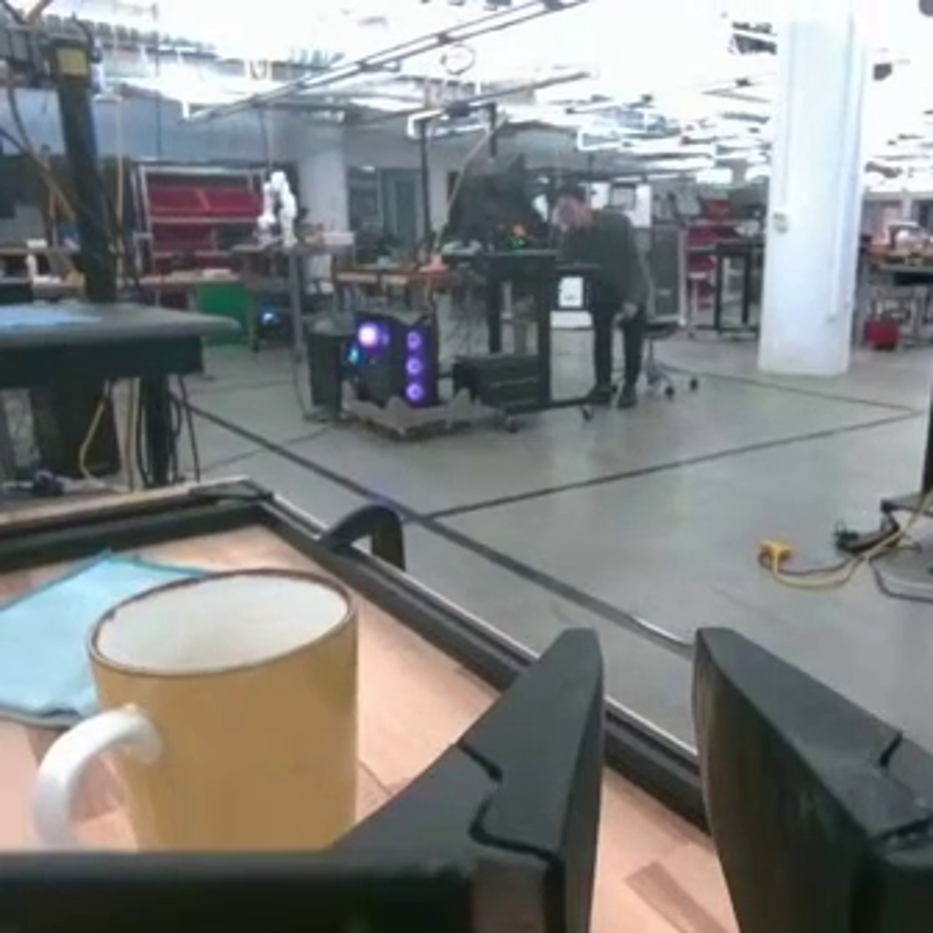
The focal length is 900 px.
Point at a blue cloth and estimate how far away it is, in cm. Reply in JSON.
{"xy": [4, 667], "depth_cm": 52.9}
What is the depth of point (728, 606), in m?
2.694
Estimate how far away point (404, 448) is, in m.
4.456
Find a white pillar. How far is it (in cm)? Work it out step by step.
Position in the image: (823, 54)
Edges: (769, 184), (861, 190)
Size in pixels = sqrt((861 - 769)^2 + (190 - 184)^2) = 92 px
Actual size: about 50.6 cm
Distance from the camera = focal length * actual size / size in pixels = 900 * 50.6 / 92 = 495.0 cm
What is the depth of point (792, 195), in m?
5.115
